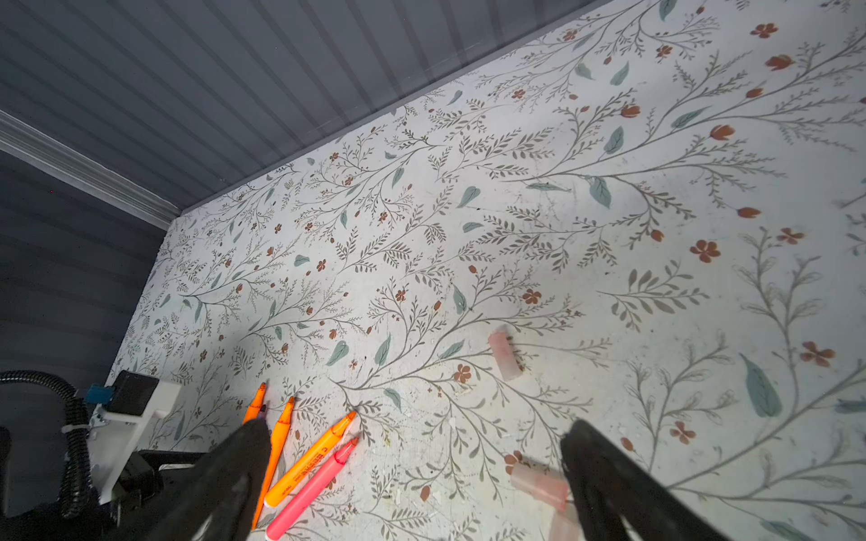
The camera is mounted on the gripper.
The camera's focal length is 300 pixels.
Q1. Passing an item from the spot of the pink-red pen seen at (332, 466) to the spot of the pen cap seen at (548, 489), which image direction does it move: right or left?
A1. Right.

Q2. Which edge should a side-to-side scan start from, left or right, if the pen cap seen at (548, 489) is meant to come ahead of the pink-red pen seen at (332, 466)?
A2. Right.

